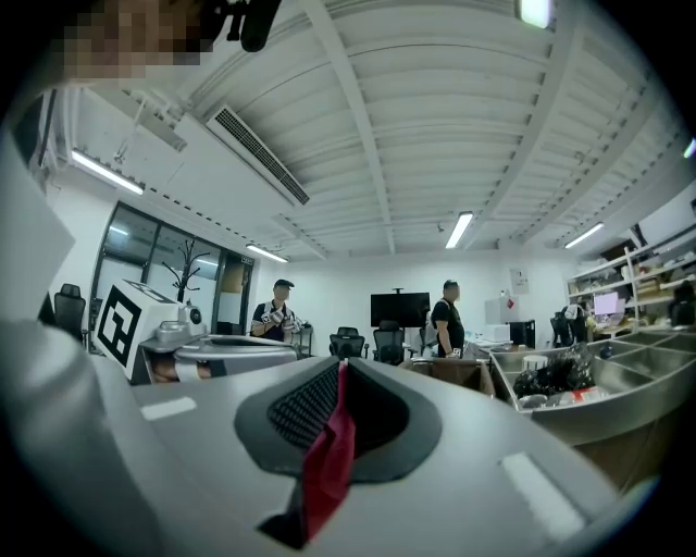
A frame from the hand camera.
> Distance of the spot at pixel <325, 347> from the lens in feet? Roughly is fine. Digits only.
11
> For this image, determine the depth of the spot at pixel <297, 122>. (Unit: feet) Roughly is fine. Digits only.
4
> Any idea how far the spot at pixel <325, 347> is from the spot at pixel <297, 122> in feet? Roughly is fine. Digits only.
13
